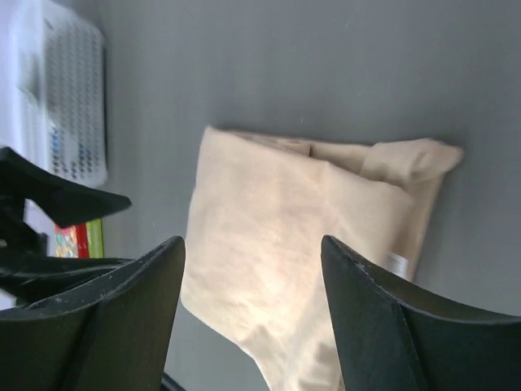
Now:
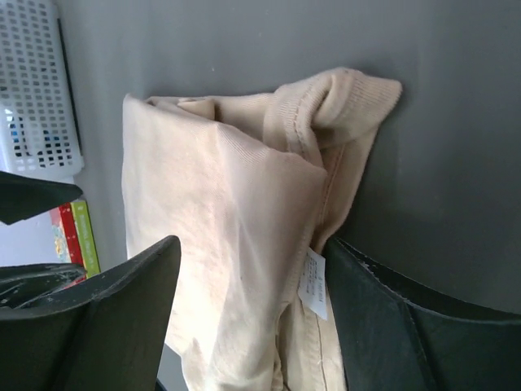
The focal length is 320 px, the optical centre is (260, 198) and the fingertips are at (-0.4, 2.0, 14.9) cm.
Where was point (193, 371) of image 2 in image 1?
[263, 351]
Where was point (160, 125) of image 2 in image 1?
[264, 157]
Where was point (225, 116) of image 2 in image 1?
[319, 155]
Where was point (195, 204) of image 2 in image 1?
[292, 217]
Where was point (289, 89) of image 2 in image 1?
[388, 146]
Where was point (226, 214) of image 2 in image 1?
[324, 225]
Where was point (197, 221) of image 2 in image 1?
[291, 229]
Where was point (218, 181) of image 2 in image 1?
[319, 201]
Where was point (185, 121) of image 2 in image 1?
[294, 157]
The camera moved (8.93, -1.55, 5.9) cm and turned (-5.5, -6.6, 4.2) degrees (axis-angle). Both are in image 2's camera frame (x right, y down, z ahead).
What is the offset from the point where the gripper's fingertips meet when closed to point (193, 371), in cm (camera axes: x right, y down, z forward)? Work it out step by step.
Match in image 1: (263, 351)
Lens distortion: small
Corrected for the turn = (263, 351) rotated by (5.5, 6.6, -4.2) degrees = (309, 314)
Parallax in x = 309 - 193 = 116 px
Pixels from centre = 309 - 260 = 49 px
Depth = (focal length * move right - pixels from centre * move ahead) / parallax = (320 * 8.93 - 49 * 5.9) / 116 = (2857.6 - 289.1) / 116 = 2568.5 / 116 = 22.1 cm
Right of the camera: about -4.7 cm
Down from the camera: about 12.1 cm
From the fingertips = (right, down, depth) - fingertips = (-4.7, 12.1, 22.1) - (-0.4, 2.0, 14.9) = (-4.3, 10.1, 7.2) cm
Between the fingers? no
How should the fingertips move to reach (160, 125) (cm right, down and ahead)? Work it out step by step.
Match in image 1: (264, 157)
Lens distortion: small
Corrected for the turn = (264, 157) rotated by (5.5, 6.6, -4.2) degrees = (297, 123)
Parallax in x = 297 - 160 = 137 px
Pixels from centre = 297 - 260 = 37 px
Depth = (focal length * move right - pixels from centre * move ahead) / parallax = (320 * 8.93 - 37 * 5.9) / 137 = (2857.6 - 218.3) / 137 = 2639.3 / 137 = 19.3 cm
Right of the camera = (x - centre x) * depth / focal length = (160 - 260) * 19.3 / 320 = -6.0 cm
Down from the camera = (y - centre y) * depth / focal length = (125 - 198) * 19.3 / 320 = -4.4 cm
From the fingertips = (right, down, depth) - fingertips = (-6.0, -4.4, 19.3) - (-0.4, 2.0, 14.9) = (-5.6, -6.4, 4.4) cm
Between the fingers? no
